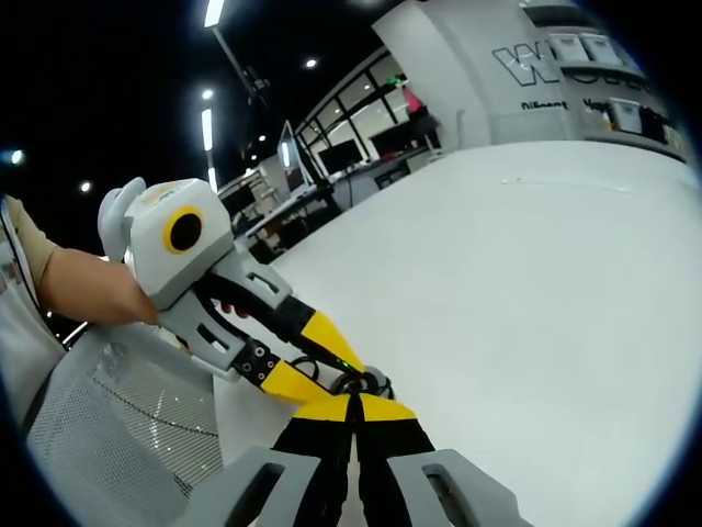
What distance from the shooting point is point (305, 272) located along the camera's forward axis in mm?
398

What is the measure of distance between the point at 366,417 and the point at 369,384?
4.8cm

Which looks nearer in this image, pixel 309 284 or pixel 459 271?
pixel 459 271

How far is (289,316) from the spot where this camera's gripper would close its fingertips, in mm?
60

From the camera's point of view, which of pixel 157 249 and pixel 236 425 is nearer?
pixel 157 249

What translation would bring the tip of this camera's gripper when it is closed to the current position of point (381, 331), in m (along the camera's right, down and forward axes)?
(0.019, -0.016, 0.070)

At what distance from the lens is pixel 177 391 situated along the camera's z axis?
0.702ft

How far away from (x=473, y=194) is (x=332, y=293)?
307mm

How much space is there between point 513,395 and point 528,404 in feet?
0.04

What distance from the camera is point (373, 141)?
2.82 meters

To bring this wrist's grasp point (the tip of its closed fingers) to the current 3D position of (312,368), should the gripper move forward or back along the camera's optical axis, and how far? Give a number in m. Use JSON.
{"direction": "forward", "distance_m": 0.067}

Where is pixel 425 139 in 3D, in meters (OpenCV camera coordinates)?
(0.691, -1.348, 1.901)

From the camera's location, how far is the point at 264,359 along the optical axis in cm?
11.8

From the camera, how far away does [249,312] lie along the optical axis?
152 millimetres

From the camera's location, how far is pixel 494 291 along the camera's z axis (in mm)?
168

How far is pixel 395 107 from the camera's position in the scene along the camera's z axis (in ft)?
8.24

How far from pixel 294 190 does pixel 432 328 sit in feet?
2.58

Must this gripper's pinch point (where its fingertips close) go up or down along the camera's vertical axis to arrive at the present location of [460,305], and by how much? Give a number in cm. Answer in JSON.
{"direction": "up", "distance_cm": 3.9}

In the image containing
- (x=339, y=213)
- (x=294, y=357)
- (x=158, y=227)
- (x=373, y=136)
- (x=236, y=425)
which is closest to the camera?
(x=158, y=227)

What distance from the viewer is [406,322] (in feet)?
0.62

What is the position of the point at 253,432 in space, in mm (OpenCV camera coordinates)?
(-84, 129, 150)

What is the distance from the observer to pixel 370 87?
249.4 cm

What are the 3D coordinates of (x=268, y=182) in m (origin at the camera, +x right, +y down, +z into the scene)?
(-1.618, -1.800, 3.909)

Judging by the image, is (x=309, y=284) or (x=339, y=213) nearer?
(x=309, y=284)

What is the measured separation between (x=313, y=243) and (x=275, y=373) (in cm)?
46.1

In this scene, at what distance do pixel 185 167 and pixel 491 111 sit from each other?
12.949 ft

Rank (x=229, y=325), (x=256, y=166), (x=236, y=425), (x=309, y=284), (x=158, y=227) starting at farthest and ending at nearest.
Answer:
(x=256, y=166), (x=309, y=284), (x=236, y=425), (x=229, y=325), (x=158, y=227)
